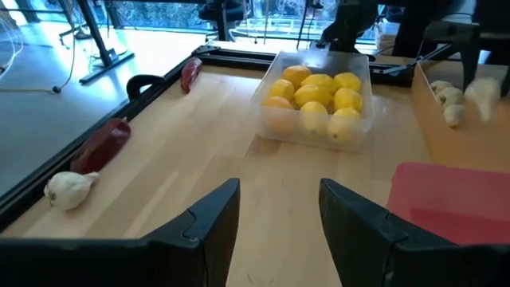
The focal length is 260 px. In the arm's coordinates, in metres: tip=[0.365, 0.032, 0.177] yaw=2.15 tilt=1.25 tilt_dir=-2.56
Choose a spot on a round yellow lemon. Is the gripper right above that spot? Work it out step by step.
Round yellow lemon: at (347, 80)
Where the gripper would land: below the picture
Offset right in the picture ≈ 0.164 m
Offset up in the picture ≈ 0.395 m
Picture right, in the arm's axes = (cos(yaw), sin(yaw)) = (cos(2.15), sin(2.15)) = (-0.547, 0.837)
Picture up, in the arm's axes = (-sin(yaw), cos(yaw)) = (-0.837, -0.547)
Move = offset right * picture right + offset up * picture up = 0.164 * (-0.547, 0.837) + 0.395 * (-0.837, -0.547) = (-0.420, -0.079) m
Target = tip + move = (0.365, 0.032) + (-0.420, -0.079) = (-0.055, -0.047) m
Length of the move = sqrt((-0.420)^2 + (-0.079)^2) = 0.427 m
Lined up (within 0.02 m)? 0.427 >= 0.02, so no
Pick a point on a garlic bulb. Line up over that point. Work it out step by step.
Garlic bulb: at (68, 186)
Where the gripper would land: below the picture
Offset right in the picture ≈ -0.246 m
Offset up in the picture ≈ 0.143 m
Picture right, in the arm's axes = (cos(yaw), sin(yaw)) = (cos(2.15), sin(2.15)) = (-0.547, 0.837)
Picture up, in the arm's axes = (-sin(yaw), cos(yaw)) = (-0.837, -0.547)
Move = offset right * picture right + offset up * picture up = -0.246 * (-0.547, 0.837) + 0.143 * (-0.837, -0.547) = (0.015, -0.284) m
Target = tip + move = (0.365, 0.032) + (0.015, -0.284) = (0.380, -0.252) m
Length of the move = sqrt(0.015^2 + (-0.284)^2) = 0.284 m
Lined up to begin with (within 0.02 m)? 0.284 >= 0.02, so no
